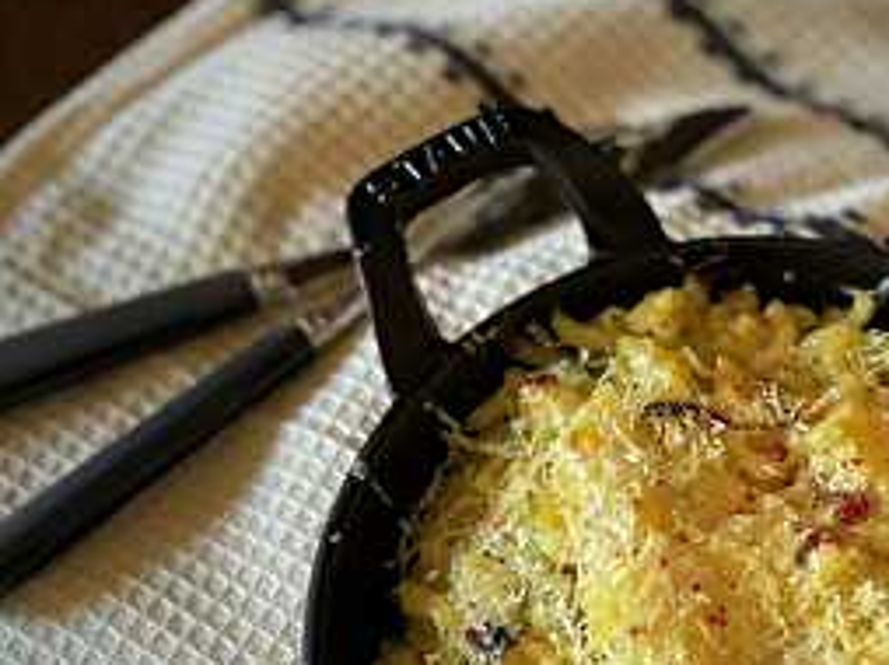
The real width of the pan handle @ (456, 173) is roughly 2.2 in.
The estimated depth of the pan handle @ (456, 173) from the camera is 24.7 in.
